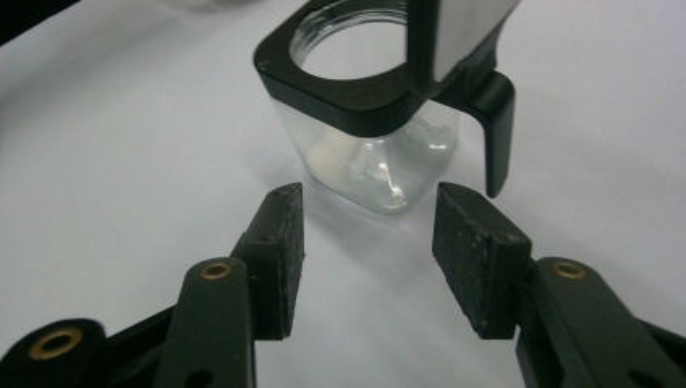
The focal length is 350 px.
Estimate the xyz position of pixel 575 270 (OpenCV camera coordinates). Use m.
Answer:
(0.045, 0.015, 0.068)

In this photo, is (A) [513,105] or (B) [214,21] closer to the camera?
(A) [513,105]

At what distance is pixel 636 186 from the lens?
0.538 feet

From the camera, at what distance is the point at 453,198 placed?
91mm

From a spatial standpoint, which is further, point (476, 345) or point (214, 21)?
point (214, 21)

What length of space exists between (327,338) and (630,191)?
15.7 cm

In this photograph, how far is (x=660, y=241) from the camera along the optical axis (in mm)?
149

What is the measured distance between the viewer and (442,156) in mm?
198

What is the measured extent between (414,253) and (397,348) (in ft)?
0.146

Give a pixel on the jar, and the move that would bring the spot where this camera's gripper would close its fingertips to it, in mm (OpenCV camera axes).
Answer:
(372,152), offset (9, -31, 97)

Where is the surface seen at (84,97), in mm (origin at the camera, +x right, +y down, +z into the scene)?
(-231, -86, 313)

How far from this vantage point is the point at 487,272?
7.3cm

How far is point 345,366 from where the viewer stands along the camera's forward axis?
0.151 m

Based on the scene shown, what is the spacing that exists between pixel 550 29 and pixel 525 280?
0.230 metres

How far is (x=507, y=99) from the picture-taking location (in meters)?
0.122

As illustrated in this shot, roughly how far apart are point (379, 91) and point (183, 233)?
0.497 feet

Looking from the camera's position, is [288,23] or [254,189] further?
[254,189]

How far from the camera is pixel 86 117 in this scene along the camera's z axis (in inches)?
11.68
